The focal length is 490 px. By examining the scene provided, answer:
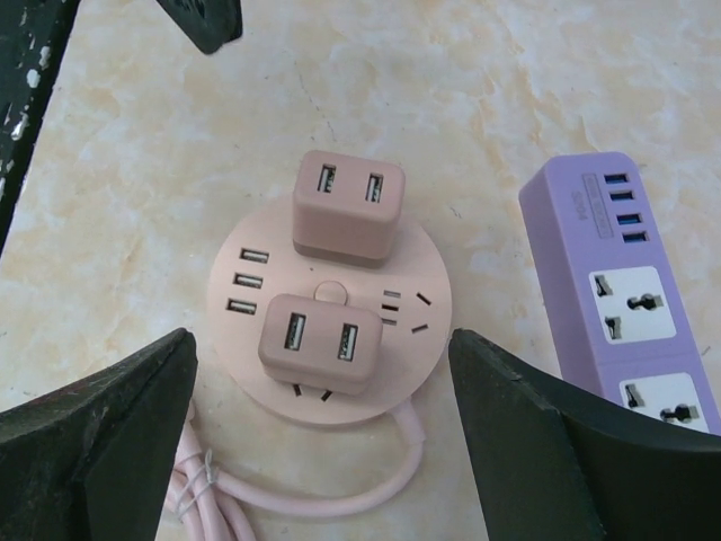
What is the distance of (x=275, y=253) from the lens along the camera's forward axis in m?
0.217

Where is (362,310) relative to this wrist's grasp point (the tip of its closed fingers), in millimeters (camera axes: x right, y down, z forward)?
(11, -8, 18)

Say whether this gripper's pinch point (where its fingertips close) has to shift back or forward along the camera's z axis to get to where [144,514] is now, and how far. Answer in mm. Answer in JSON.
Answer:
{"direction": "back", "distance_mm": 43}

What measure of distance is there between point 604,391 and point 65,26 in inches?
13.68

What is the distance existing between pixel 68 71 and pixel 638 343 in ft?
1.078

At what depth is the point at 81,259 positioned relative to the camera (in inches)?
9.34

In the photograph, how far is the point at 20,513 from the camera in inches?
2.47

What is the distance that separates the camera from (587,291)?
0.225 metres

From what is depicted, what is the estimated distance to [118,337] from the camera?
22.7 centimetres

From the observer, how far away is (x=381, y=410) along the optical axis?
0.203 metres

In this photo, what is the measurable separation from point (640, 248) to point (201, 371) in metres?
0.215

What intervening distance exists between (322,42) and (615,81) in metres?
0.180

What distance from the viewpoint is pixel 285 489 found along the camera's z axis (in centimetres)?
21.5

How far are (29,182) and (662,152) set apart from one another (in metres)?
0.353

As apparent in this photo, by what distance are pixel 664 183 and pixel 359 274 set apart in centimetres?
19.1

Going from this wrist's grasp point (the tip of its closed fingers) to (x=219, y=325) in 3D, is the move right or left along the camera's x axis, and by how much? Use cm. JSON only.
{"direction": "left", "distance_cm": 4.9}

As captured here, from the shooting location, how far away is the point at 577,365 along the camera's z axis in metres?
0.228

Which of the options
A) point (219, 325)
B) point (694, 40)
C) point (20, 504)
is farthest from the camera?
point (694, 40)

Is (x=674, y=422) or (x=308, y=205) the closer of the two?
(x=308, y=205)

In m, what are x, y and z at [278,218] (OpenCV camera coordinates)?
(-0.038, -0.024, 0.224)

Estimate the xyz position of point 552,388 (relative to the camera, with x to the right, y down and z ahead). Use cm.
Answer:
(3.8, 2.4, 9.9)

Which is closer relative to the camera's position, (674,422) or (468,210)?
(674,422)

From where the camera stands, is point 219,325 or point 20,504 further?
point 219,325

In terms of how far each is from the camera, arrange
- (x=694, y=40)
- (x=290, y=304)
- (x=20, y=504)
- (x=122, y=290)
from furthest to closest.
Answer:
(x=694, y=40) > (x=122, y=290) > (x=290, y=304) > (x=20, y=504)

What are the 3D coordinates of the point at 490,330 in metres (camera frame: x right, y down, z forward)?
(0.065, 0.030, 0.246)

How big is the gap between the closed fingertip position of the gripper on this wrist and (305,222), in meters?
0.056

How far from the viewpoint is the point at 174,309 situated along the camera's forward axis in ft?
0.768
